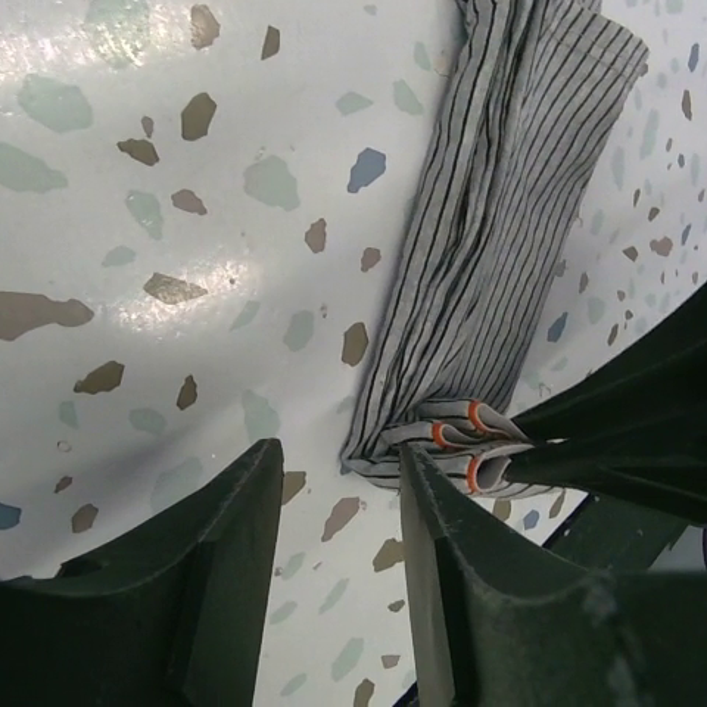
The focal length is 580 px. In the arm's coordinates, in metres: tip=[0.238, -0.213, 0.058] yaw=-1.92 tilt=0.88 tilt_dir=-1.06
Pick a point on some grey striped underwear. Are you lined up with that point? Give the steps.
Grey striped underwear: at (547, 72)
Spot straight below the gripper: (250, 407)
Offset right in the picture ≈ 0.130 m
Offset up in the picture ≈ 0.120 m
Picture right, in the arm's axes = (cos(yaw), sin(yaw)) = (cos(-1.92), sin(-1.92)) = (-0.342, -0.940)
Picture up, in the arm's axes = (-sin(yaw), cos(yaw)) = (0.940, -0.342)
Move = offset right × picture right + offset up × picture up = 0.130 × (-0.342, -0.940) + 0.120 × (0.940, -0.342) = (0.068, -0.163) m
New position = tip + move = (0.238, -0.213) + (0.068, -0.163) = (0.306, -0.376) m
Distance to move = √(0.068² + (-0.163)²) = 0.177 m
Lined up (within 0.02 m)? 0.177 ≥ 0.02, so no
